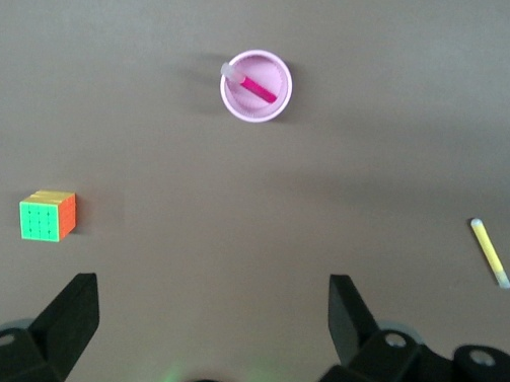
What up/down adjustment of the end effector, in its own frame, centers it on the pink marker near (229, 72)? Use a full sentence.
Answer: The up/down offset of the pink marker near (229, 72) from the tool axis, in the end effector's frame, is 129 millimetres up.
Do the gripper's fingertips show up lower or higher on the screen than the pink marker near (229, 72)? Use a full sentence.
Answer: In the camera image, the gripper's fingertips appear lower than the pink marker near (229, 72).
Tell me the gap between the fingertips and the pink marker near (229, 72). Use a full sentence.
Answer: The gap between the jaw tips and the pink marker near (229, 72) is about 353 millimetres.
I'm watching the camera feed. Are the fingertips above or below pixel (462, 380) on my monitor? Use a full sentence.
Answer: In the frame, the fingertips are above pixel (462, 380).
